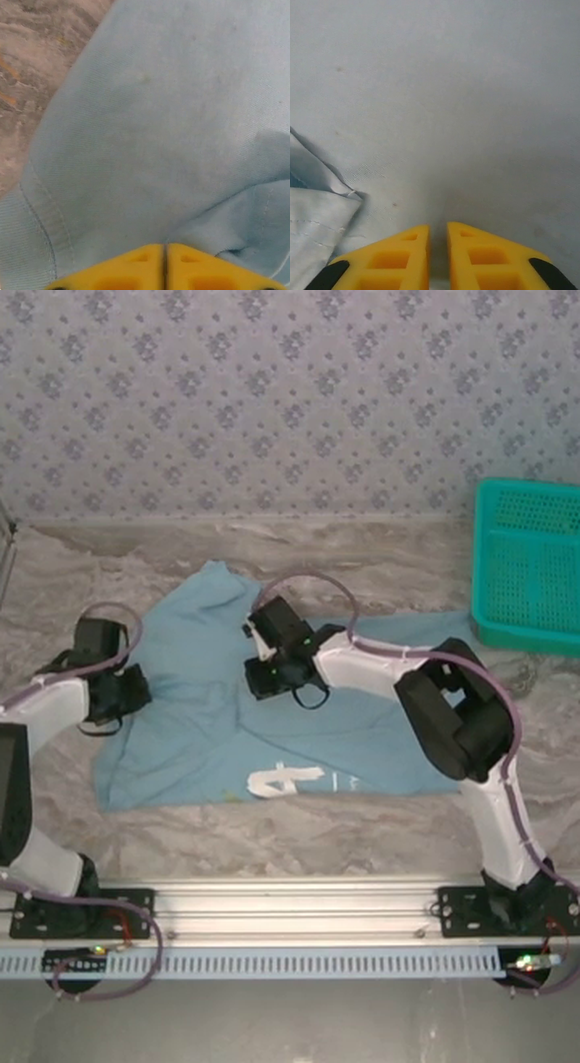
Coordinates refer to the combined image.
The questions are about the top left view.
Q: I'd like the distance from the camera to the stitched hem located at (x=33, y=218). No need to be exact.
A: 4 inches.
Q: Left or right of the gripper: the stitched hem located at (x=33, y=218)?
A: Left.
